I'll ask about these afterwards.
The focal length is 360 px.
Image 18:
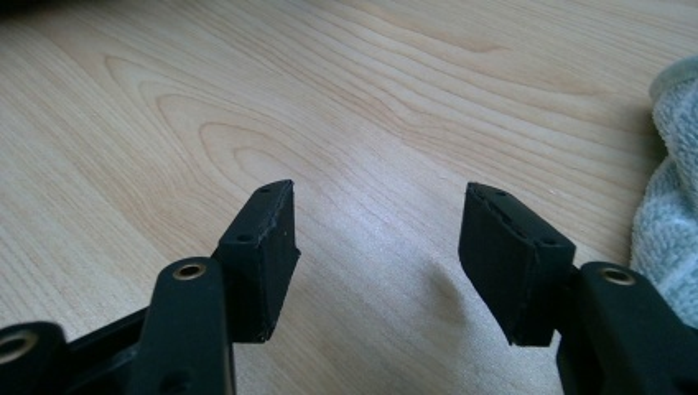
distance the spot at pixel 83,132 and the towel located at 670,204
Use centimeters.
22.2
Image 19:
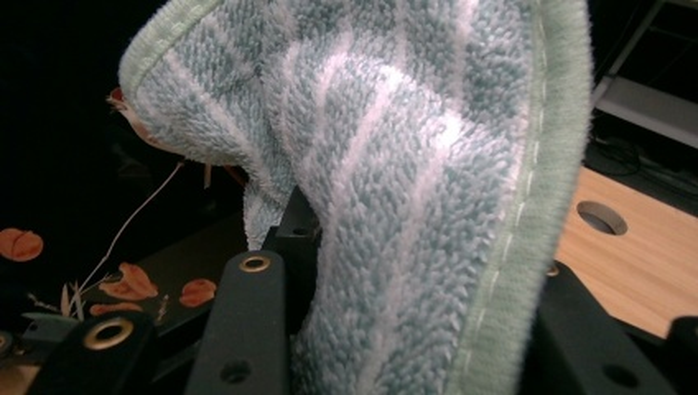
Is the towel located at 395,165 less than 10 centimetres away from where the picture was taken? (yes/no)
yes
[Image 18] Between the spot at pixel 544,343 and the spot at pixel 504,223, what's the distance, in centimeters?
2.7
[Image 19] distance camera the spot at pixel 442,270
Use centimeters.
5.9
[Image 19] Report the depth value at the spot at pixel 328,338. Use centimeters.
7.1
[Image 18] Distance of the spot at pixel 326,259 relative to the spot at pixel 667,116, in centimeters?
12.8
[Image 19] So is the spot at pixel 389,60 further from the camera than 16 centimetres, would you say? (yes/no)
no
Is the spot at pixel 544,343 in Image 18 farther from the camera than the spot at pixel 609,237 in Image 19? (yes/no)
no
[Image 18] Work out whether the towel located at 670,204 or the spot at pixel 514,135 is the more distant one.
spot at pixel 514,135
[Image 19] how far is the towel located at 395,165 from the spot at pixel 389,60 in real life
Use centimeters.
2.2
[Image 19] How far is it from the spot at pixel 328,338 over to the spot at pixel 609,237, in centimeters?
38.4
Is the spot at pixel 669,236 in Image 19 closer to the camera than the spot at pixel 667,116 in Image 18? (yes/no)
no
